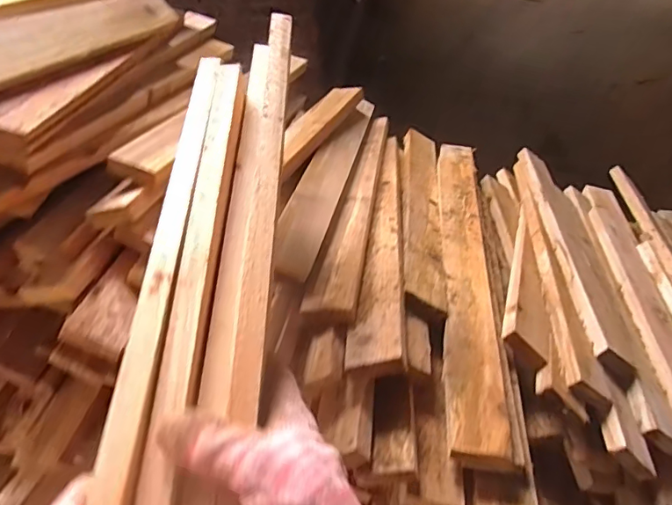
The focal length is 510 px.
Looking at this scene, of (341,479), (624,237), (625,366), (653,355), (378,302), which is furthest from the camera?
(624,237)

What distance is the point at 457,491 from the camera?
431 millimetres

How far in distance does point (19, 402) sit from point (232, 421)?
1.346 feet

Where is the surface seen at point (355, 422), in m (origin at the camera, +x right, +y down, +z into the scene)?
(0.017, 0.144, 0.430)

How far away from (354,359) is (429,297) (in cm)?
13.2

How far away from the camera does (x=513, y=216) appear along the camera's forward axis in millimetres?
808

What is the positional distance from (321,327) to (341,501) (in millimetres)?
220

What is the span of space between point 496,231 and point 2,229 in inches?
25.04

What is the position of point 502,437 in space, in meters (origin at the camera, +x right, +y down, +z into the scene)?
(0.143, 0.158, 0.430)

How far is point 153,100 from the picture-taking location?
2.160 ft

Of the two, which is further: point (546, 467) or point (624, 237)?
point (624, 237)

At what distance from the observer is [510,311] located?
561mm

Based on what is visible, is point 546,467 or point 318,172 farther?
point 318,172

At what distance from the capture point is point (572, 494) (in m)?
0.540

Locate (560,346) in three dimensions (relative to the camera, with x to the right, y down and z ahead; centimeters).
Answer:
(24.7, 10.3, 55.0)

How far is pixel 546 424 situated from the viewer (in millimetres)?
530

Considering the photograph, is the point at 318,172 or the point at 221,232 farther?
the point at 318,172

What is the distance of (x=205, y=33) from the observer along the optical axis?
2.811ft

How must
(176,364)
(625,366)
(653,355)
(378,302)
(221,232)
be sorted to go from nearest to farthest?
(176,364)
(221,232)
(378,302)
(625,366)
(653,355)

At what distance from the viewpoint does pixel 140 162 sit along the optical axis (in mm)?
516

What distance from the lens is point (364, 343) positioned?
457 mm

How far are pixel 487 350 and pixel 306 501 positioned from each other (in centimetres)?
29.4

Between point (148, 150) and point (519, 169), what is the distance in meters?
0.629
